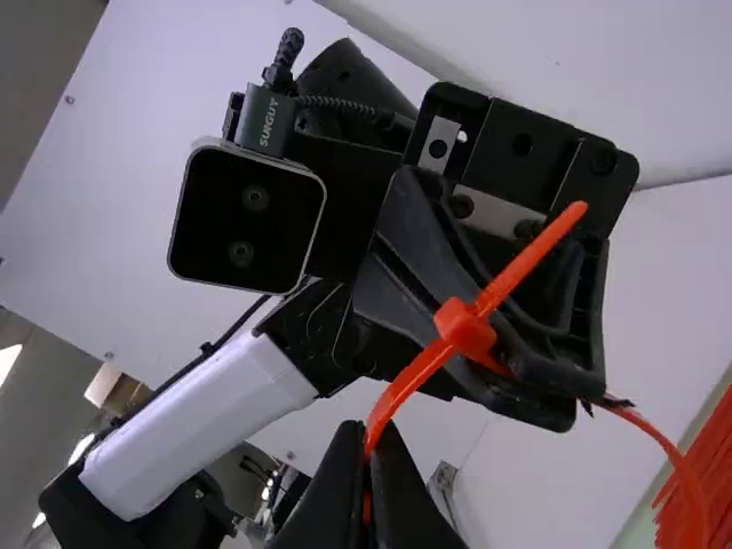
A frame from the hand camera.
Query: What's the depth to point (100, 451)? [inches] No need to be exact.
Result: The camera is 12 inches from point (100, 451).
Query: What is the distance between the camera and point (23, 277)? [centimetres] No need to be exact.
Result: Depth: 82 centimetres.
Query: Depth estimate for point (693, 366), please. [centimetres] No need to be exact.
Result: Roughly 49 centimetres from the viewpoint.
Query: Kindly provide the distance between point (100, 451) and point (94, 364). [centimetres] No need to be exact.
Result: It's about 308 centimetres.
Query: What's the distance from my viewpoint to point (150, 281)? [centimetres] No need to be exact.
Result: That's 83 centimetres.
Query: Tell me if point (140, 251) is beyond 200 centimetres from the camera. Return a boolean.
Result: False
